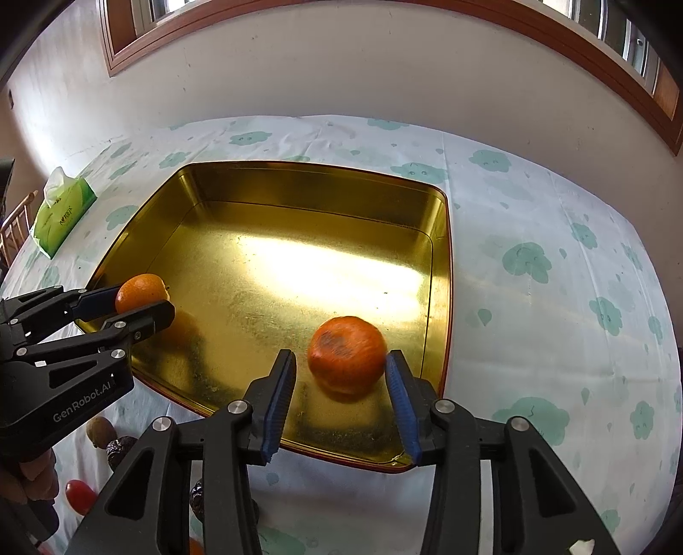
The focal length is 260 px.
Pick the nearer of the spot at pixel x=492, y=189 and the spot at pixel x=198, y=380.
The spot at pixel x=198, y=380.
How far away does the spot at pixel x=260, y=199 sit from the point where this was shot (inches)?
8.7 in.
Please determine how far apart the spot at pixel x=162, y=322 and the spot at pixel x=489, y=309 are. (in inches)
8.8 in.
Is it more than 3 in from the camera to the spot at pixel x=489, y=309? True or false?
True.
Quick one: depth of the spot at pixel x=239, y=233 (inches)?
8.3 in.
In this picture, how far from the camera is the spot at pixel x=162, y=322 (inches)?
5.4 in.
